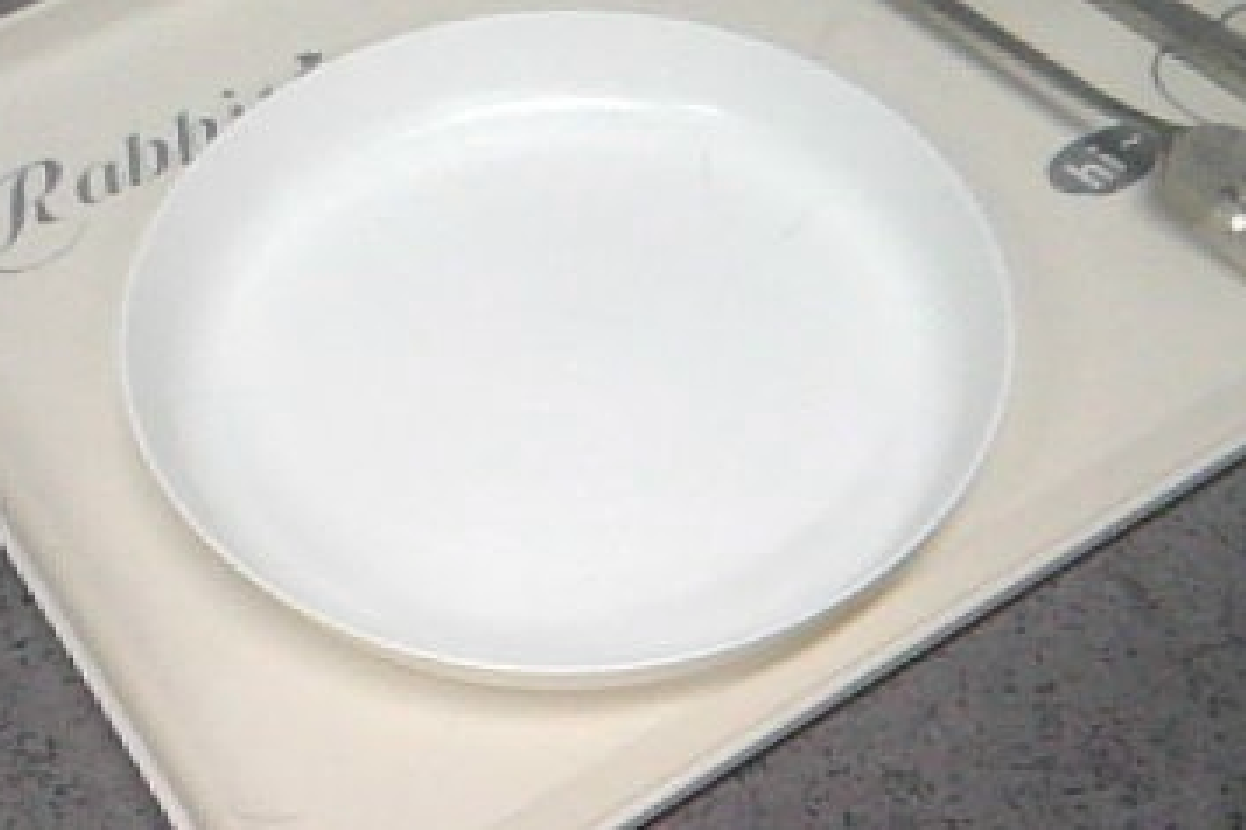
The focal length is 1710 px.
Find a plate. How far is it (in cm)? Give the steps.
Location: (565, 348)
Opposite edges: (120, 350), (1009, 350)
Apparent span = 1009 - 120 = 889 px
Physical span ≈ 18.2 cm
Depth = focal length * physical span / apparent span = 1710 * 18.2 / 889 = 35.0 cm
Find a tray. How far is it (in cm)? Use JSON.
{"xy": [362, 803], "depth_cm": 31.4}
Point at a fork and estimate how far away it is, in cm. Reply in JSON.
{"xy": [1233, 190], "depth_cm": 38.2}
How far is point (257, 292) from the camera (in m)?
0.38
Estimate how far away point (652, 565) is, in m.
0.34
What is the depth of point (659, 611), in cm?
33.3
